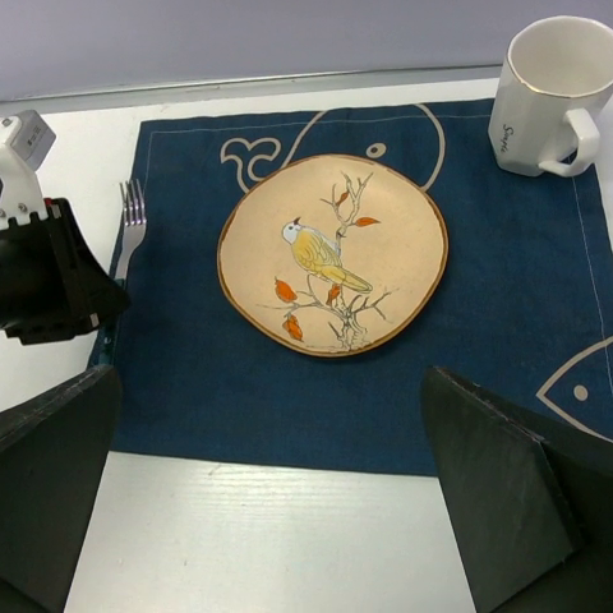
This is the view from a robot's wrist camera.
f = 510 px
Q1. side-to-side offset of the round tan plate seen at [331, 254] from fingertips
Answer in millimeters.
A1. 57 millimeters to the right

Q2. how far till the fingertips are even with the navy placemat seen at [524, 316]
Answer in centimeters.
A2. Around 18.3 centimeters

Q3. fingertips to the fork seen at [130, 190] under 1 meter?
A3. Yes

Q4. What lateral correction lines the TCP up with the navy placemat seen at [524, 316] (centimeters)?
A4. 21.1 centimeters to the right

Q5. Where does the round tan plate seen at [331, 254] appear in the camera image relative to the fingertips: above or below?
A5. Above

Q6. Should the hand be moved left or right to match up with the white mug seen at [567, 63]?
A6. Right

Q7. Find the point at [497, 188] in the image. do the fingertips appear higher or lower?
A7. Lower

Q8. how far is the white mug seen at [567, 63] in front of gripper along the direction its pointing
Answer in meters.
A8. Around 0.328 meters

